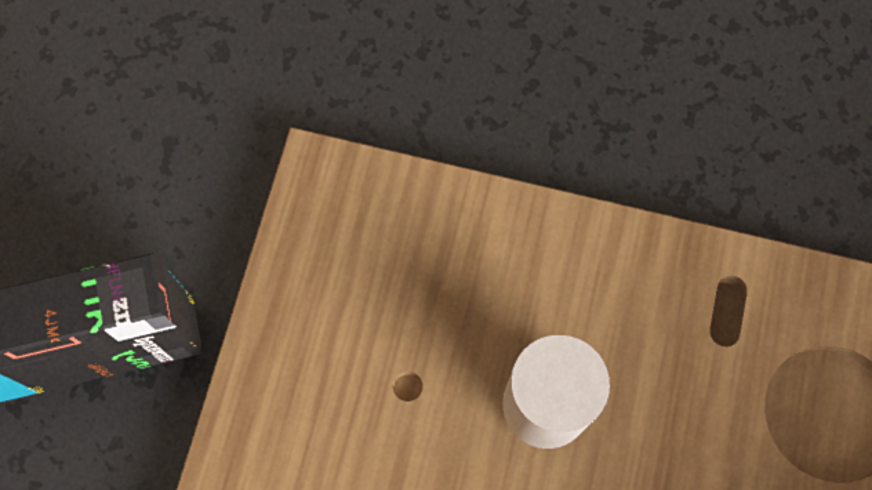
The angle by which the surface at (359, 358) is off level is 0°.
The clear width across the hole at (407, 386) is 9mm.
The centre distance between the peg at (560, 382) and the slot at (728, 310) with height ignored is 62mm.
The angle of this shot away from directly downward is 17°.
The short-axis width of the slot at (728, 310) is 9mm.
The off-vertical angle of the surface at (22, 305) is 90°.
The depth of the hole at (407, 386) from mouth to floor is 5mm.
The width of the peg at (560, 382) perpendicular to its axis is 25mm.
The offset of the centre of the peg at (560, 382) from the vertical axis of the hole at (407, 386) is 41mm.
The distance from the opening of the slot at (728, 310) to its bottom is 9mm.
